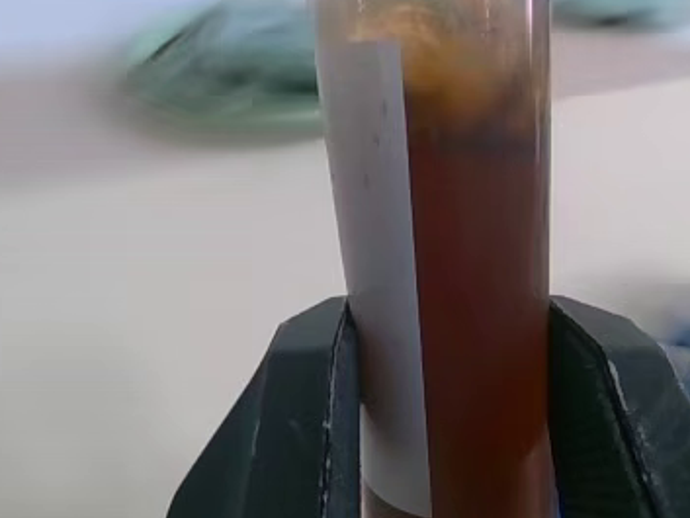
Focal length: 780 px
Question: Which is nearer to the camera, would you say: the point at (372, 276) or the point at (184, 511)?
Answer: The point at (184, 511).

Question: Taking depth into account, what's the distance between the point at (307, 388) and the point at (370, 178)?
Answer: 0.9 in.

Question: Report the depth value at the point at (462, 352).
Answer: 3.4 in.

